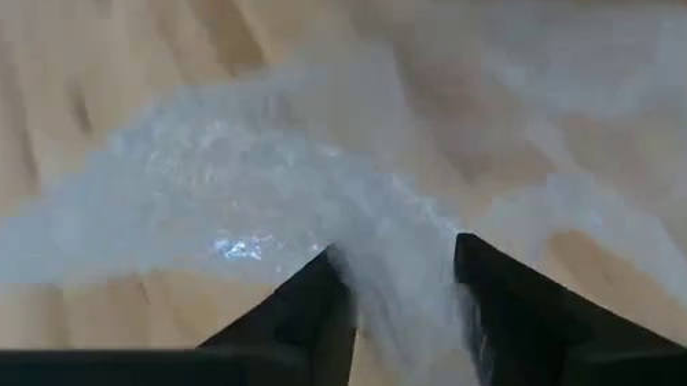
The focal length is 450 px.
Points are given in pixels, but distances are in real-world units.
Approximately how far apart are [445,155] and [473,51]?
0.279ft

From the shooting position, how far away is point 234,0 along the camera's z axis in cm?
35.7

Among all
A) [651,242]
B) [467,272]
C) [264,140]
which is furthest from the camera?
[264,140]

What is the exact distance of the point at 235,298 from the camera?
0.262 meters

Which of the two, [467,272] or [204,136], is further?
[204,136]

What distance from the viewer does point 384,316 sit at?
0.805 feet

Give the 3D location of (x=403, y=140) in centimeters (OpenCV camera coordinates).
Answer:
(3.9, -3.4, 28.6)

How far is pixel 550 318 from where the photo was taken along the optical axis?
2.52 inches

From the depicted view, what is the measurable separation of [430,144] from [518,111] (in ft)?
0.203

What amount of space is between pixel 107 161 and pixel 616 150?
1.091 ft

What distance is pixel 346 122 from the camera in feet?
0.975

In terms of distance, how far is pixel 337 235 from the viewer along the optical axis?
0.268 meters

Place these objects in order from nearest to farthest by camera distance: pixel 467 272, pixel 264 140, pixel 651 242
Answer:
1. pixel 467 272
2. pixel 651 242
3. pixel 264 140

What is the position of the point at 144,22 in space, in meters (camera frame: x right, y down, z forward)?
(-0.158, -0.137, 0.360)

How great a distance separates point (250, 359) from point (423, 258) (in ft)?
0.746

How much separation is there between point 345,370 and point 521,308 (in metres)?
0.034

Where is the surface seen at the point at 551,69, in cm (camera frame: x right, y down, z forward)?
(14.1, -8.4, 29.0)

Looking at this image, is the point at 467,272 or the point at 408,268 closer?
the point at 467,272

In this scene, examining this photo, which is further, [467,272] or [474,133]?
[474,133]

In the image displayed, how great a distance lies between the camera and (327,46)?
32.5cm

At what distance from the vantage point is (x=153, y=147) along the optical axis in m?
0.312

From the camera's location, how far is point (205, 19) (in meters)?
0.352

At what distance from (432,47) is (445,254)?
15.1 centimetres
